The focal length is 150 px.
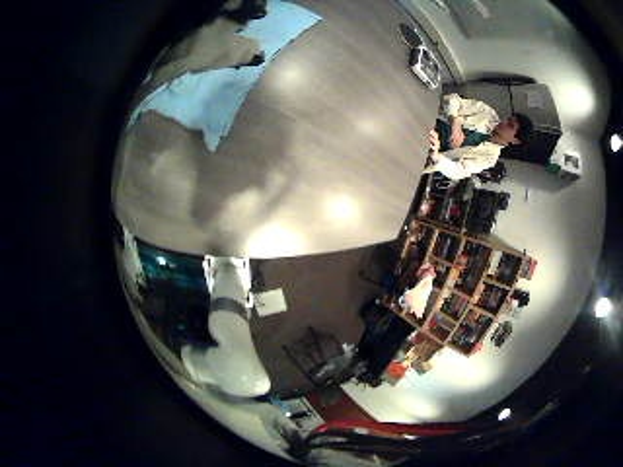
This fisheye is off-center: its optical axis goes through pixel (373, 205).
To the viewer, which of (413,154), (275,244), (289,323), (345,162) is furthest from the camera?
(289,323)

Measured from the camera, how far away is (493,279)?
1260 millimetres

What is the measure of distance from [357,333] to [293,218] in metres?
2.63

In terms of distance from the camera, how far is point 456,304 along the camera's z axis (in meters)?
1.49

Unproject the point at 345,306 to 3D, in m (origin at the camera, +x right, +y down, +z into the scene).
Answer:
(-0.351, 1.264, 1.588)

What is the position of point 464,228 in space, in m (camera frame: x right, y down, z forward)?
(1.128, 0.287, 1.627)

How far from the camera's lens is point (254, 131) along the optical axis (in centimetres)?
20.9

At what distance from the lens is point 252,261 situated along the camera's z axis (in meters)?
0.83

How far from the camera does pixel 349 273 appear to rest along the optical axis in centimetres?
151.1

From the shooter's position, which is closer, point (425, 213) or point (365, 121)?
point (365, 121)

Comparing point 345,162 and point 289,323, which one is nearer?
point 345,162

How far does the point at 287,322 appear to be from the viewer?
1084 millimetres

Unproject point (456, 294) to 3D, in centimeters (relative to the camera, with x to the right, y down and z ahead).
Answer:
(106.5, 114.7, 153.4)

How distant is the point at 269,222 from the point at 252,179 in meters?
0.10

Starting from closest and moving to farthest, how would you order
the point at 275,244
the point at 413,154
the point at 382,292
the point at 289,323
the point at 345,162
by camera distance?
the point at 275,244 < the point at 345,162 < the point at 413,154 < the point at 289,323 < the point at 382,292

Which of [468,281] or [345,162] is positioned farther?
[468,281]

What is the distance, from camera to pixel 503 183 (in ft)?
5.06

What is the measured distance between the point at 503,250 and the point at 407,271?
110.9cm

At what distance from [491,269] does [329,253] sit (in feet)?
5.83

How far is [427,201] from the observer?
2020mm

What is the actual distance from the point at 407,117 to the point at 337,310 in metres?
1.99

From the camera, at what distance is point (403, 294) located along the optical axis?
1.18 meters

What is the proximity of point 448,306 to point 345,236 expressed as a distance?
6.575ft
